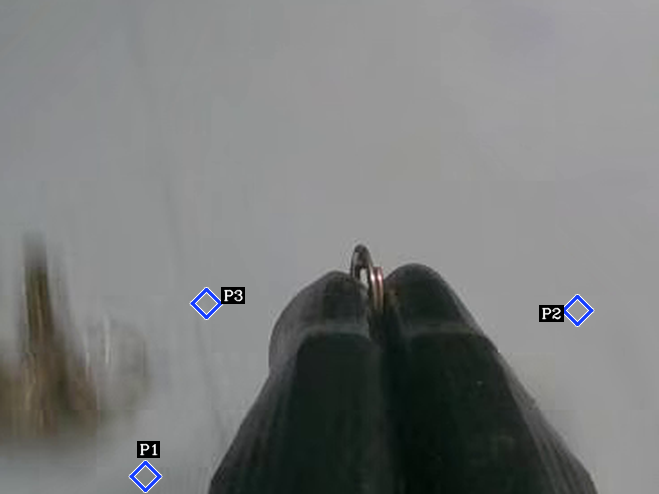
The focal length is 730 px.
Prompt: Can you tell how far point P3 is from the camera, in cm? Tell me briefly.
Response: Close to 18.2 cm.

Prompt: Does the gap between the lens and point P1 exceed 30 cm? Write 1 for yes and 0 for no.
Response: 0

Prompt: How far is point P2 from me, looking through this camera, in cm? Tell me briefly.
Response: That's 19.7 cm.

